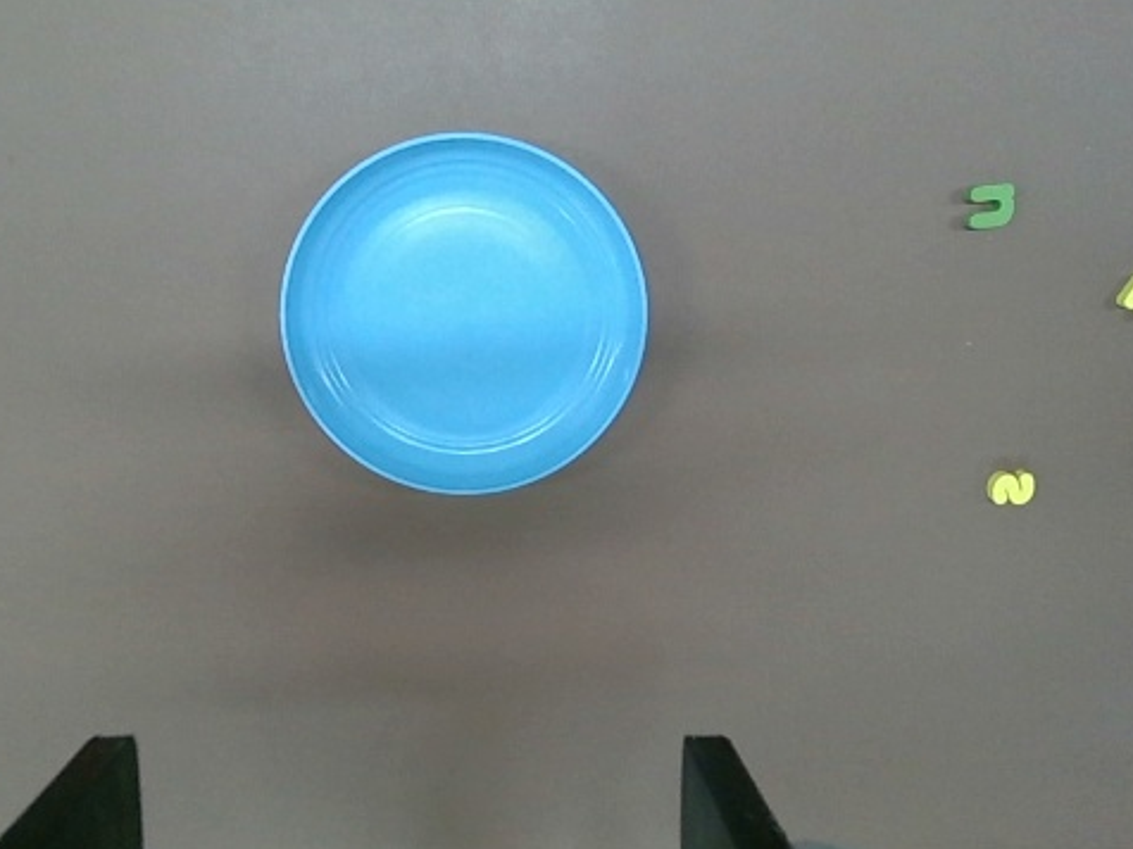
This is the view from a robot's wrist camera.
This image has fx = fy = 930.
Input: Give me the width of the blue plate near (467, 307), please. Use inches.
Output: 7.7in.
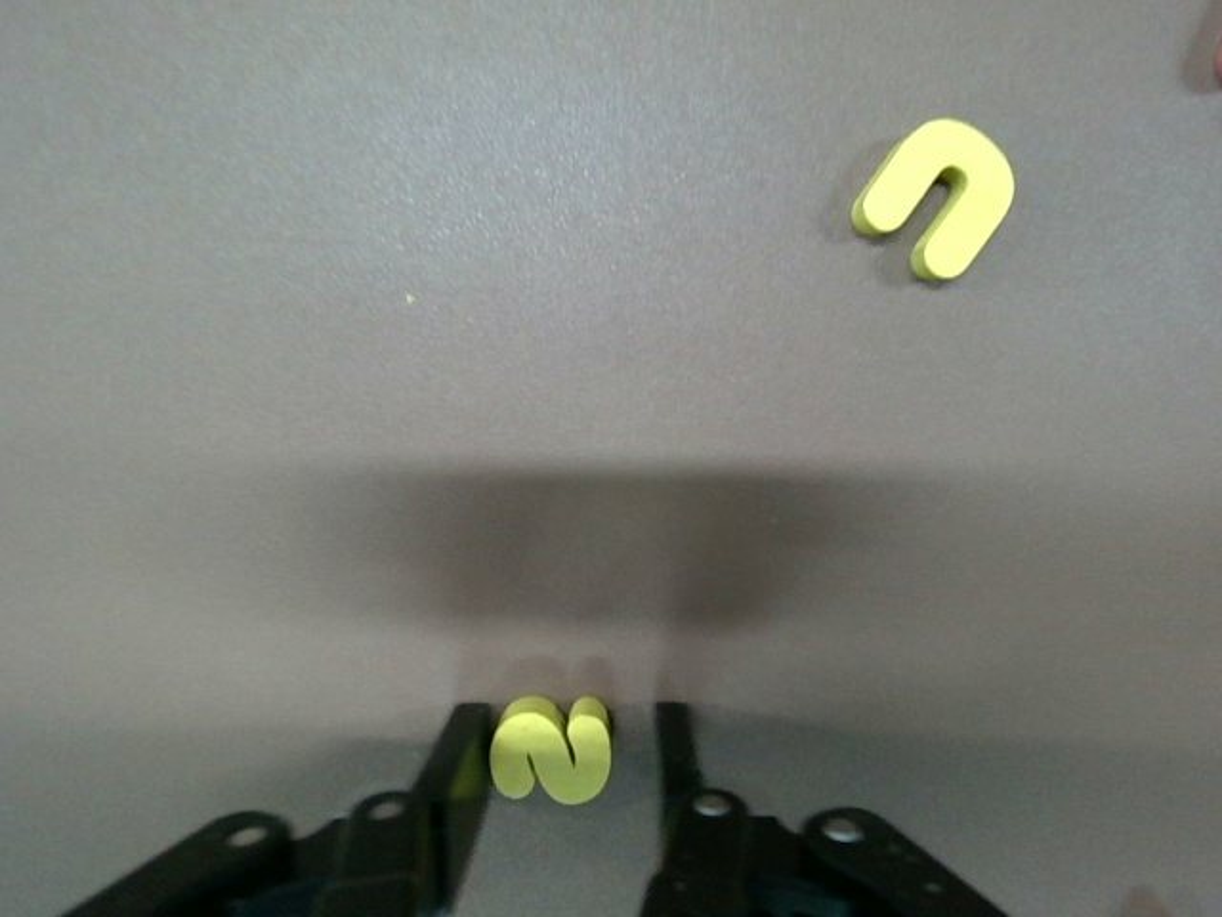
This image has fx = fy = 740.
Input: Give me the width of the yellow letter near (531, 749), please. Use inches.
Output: 0.9in.
